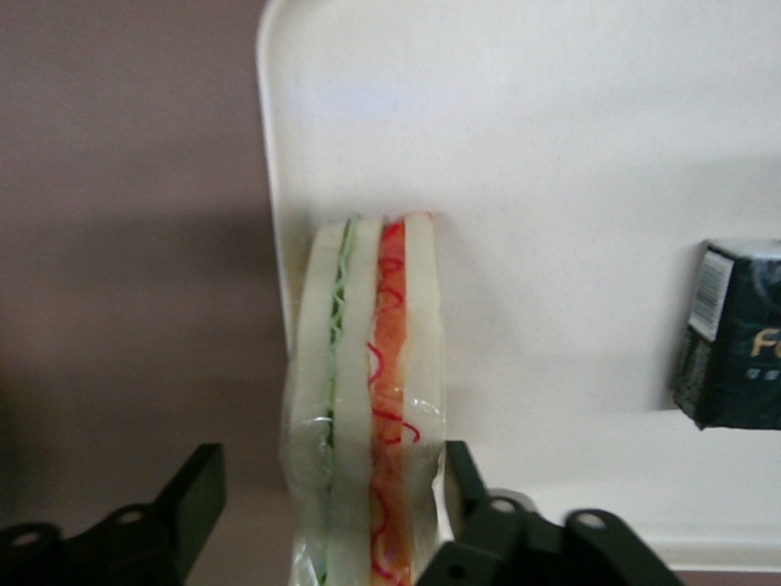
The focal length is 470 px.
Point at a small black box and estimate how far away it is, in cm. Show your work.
Location: (732, 336)
Edge pixels: (724, 239), (724, 427)
Apparent span = 427 - 239 = 188 px
Real span ~ 7.4 cm
Depth = focal length * real span / apparent span = 470 * 7.4 / 188 = 18.5 cm
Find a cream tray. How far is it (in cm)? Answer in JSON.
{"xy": [549, 147], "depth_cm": 18.1}
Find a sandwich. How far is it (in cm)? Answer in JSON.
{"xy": [367, 368], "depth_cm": 14.0}
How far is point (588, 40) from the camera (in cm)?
16.9
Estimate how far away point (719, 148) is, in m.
0.178
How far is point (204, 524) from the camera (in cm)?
13.2
